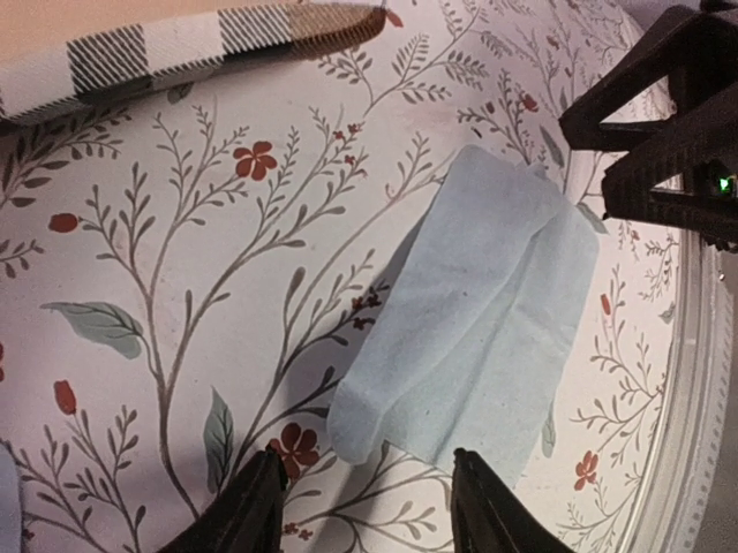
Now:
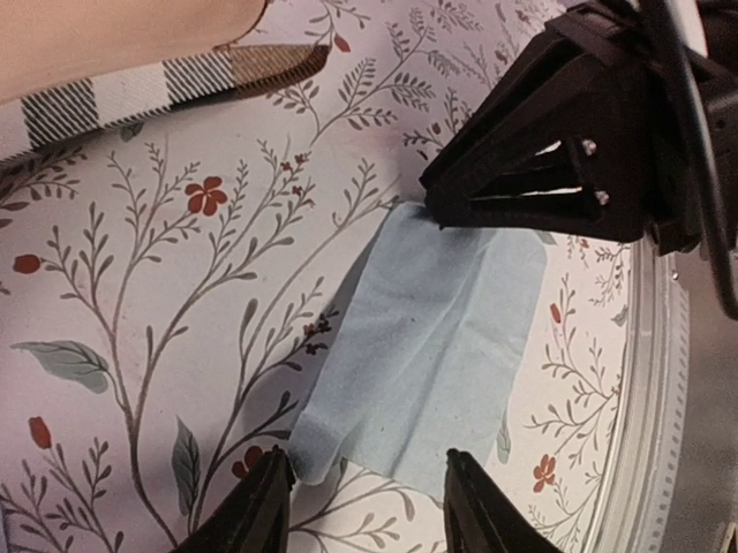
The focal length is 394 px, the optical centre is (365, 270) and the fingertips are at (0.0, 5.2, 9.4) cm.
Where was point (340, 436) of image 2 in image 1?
[382, 408]
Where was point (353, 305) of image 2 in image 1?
[403, 276]
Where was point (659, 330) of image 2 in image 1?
[703, 331]
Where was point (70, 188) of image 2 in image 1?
[113, 148]
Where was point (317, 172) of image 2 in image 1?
[371, 142]
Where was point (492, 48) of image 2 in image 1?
[544, 33]
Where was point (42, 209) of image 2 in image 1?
[82, 168]
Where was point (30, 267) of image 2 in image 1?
[67, 226]
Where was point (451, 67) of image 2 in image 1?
[504, 48]
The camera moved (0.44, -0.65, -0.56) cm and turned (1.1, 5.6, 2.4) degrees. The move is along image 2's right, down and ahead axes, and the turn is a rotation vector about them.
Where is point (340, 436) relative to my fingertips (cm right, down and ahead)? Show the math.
Match in image 1: (382, 408)
Lens distortion: too large to triangulate
Estimated depth ≈ 11.0 cm
Right of the camera ≈ -0.8 cm
Down from the camera ≈ 4.9 cm
Offset = (right, down, depth) - fingertips = (-0.8, 4.9, 11.0) - (0.0, 5.2, 9.4) = (-0.8, -0.3, 1.6) cm
Between the fingers? no
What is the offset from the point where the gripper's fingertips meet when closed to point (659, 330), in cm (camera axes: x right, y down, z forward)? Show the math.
Match in image 1: (703, 331)
Lens distortion: too large to triangulate
Estimated depth ≈ 24.1 cm
Right of the camera ≈ 22.4 cm
Down from the camera ≈ 4.5 cm
Offset = (right, down, depth) - fingertips = (22.4, 4.5, 24.1) - (0.0, 5.2, 9.4) = (22.4, -0.7, 14.7) cm
Between the fingers? no
